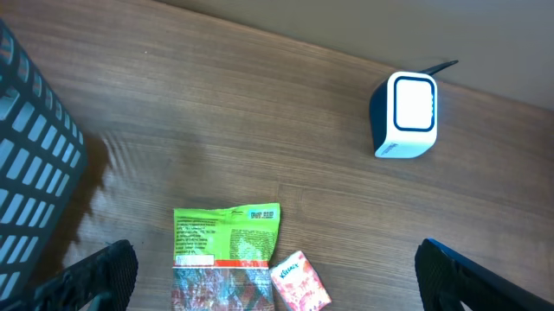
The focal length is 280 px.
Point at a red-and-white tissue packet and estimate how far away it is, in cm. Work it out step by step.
Position in the image: (295, 277)
Opposite edges: (281, 296), (317, 275)
Apparent size = √((317 − 281)² + (296 − 275)²) = 42 px
Real size ≈ 5.2 cm
Distance = focal length × real size ÷ apparent size = 280 × 5.2 ÷ 42 = 34.7 cm
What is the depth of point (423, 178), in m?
0.479
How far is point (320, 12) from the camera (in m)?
0.467
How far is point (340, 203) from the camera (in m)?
0.436
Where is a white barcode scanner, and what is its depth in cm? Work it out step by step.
Position in the image: (402, 104)
Opposite edges: (372, 96), (436, 114)
Apparent size = √((436 − 372)² + (114 − 96)²) = 66 px
Real size ≈ 10.2 cm
Distance = focal length × real size ÷ apparent size = 280 × 10.2 ÷ 66 = 43.3 cm
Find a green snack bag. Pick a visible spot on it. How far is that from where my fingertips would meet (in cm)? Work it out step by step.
Where the fingertips would meet: at (273, 255), depth ≈ 9.5 cm
Green snack bag: at (226, 238), depth ≈ 36.2 cm
Ahead = object depth − fingertip depth = 36.2 − 9.5 = 26.7 cm
Right of the fingertips ≈ -6.3 cm
Down from the fingertips ≈ 7.2 cm
Total distance = √(ahead² + right² + down²) = √(26.7² + (-6.3)² + 7.2²) = 28.4 cm
